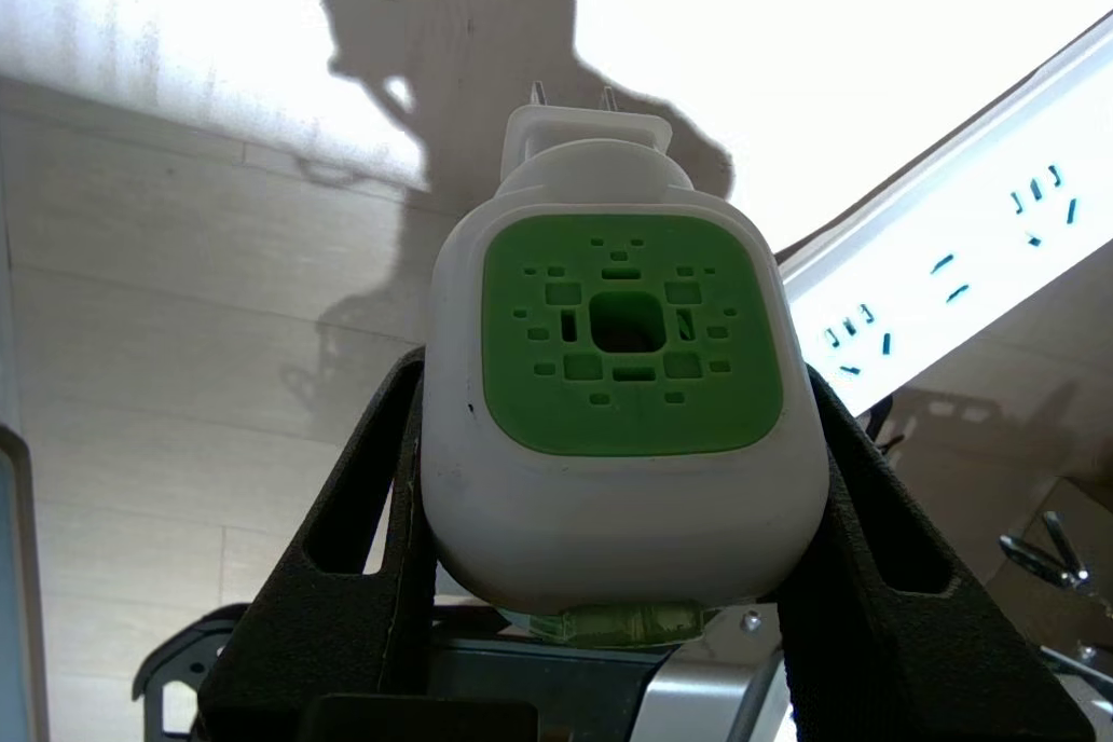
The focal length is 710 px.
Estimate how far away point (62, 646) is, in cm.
115.6
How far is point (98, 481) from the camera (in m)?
1.019
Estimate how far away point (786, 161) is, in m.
0.239
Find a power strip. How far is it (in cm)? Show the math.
Location: (986, 248)
Edge pixels: (978, 116), (1078, 263)
Size in the image = sqrt((1078 - 978)**2 + (263 - 116)**2) = 178 px
Real size ~ 5.5 cm
Distance = focal length * real size / size in the image = 710 * 5.5 / 178 = 21.9 cm
